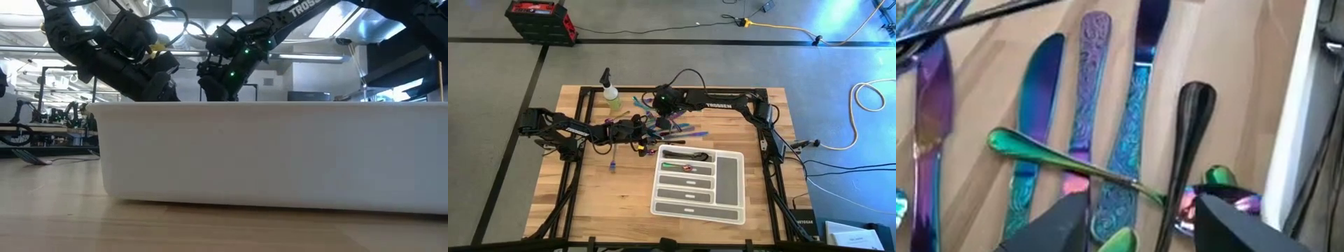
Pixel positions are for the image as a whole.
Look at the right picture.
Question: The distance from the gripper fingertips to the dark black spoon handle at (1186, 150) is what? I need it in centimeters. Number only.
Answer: 11.7

